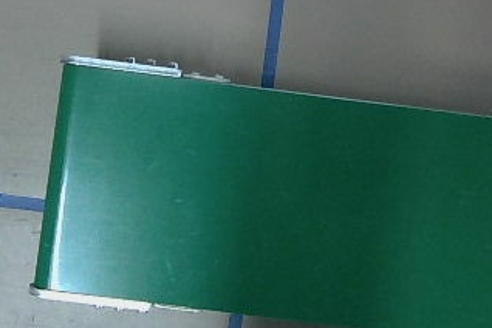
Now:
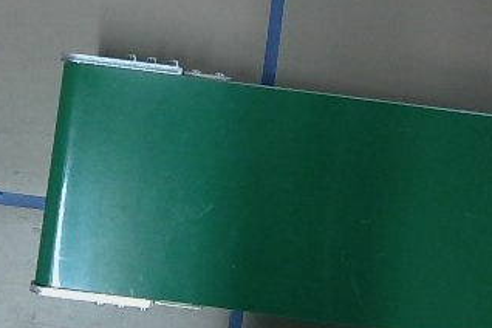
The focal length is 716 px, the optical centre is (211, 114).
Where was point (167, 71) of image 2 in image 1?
[166, 74]
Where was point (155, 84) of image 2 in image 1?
[154, 86]
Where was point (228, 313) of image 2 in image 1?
[227, 316]
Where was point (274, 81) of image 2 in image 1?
[273, 83]
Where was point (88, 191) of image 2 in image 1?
[87, 193]
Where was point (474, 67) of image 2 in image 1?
[473, 69]
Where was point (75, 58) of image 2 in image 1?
[73, 60]
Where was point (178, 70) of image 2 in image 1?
[177, 72]
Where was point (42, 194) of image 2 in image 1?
[41, 196]
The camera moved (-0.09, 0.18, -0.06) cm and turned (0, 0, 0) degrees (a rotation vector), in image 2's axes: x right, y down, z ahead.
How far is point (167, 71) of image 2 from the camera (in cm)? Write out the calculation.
In image 1: (166, 74)
Lens distortion: small
Corrected for the turn = (166, 74) rotated by (0, 0, 0) degrees = (166, 74)
Parallax in y = 74 - 71 = 3 px, too small to triangulate
Estimated depth ≈ 47.5 cm
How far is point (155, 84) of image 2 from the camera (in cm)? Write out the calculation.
In image 1: (154, 86)
Lens distortion: small
Corrected for the turn = (154, 86) rotated by (0, 0, 0) degrees = (154, 86)
Parallax in y = 86 - 84 = 2 px, too small to triangulate
Estimated depth ≈ 47.5 cm
